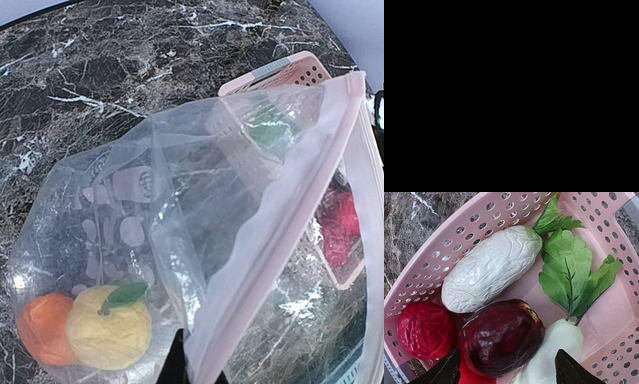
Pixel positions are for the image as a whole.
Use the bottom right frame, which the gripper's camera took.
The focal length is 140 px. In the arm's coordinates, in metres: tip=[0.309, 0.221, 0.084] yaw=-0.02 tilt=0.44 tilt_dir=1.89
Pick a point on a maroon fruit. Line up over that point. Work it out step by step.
Maroon fruit: pixel (501, 336)
Going straight down, the gripper lands at: (509, 353)
Error right in the picture ≈ -0.006 m
Error up in the picture ≈ 0.015 m
Picture right, in the arm's axes = (cos(yaw), sin(yaw)) = (cos(-0.02), sin(-0.02)) = (1.000, -0.020)
Picture up, in the arm's axes = (-sin(yaw), cos(yaw)) = (0.020, 1.000)
Move = error right × picture right + error up × picture up = -0.006 × (1.000, -0.020) + 0.015 × (0.020, 1.000) = (-0.006, 0.015) m
Target = tip + move = (0.309, 0.221) + (-0.006, 0.015) = (0.303, 0.236) m
Length of the move = √((-0.006)² + 0.015²) = 0.016 m
Lined up already (within 0.02 m)? 0.016 < 0.02, so yes
